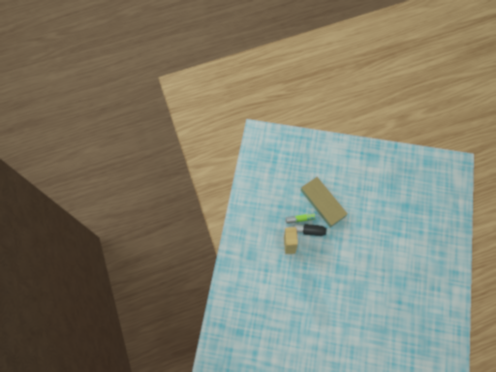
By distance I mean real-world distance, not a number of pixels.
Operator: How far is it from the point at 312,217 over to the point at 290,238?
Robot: 75 mm.
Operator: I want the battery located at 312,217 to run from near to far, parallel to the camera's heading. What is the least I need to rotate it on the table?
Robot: 86°.
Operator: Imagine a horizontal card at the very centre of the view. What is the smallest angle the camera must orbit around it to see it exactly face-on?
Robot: 21°.
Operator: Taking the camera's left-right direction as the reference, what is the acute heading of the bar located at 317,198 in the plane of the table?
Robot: 55°.
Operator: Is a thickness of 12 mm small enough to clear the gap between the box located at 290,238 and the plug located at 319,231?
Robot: No.
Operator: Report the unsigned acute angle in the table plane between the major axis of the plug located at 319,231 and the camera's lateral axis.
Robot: 6°.
